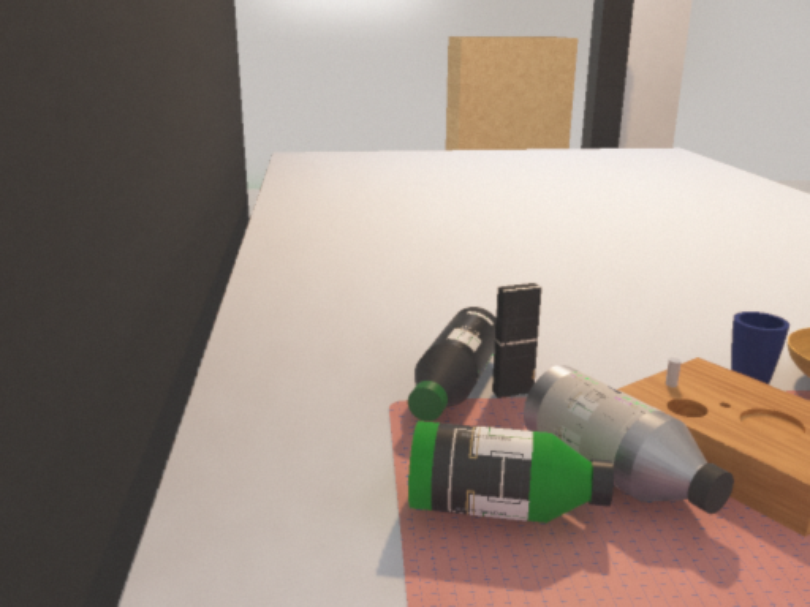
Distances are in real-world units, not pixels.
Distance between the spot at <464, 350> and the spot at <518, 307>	59 millimetres
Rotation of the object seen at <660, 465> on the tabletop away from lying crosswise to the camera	55°
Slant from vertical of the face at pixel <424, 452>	49°
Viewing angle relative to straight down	69°
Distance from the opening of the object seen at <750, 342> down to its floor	62 millimetres
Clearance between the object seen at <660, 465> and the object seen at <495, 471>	6 millimetres
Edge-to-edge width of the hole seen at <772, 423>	45 millimetres
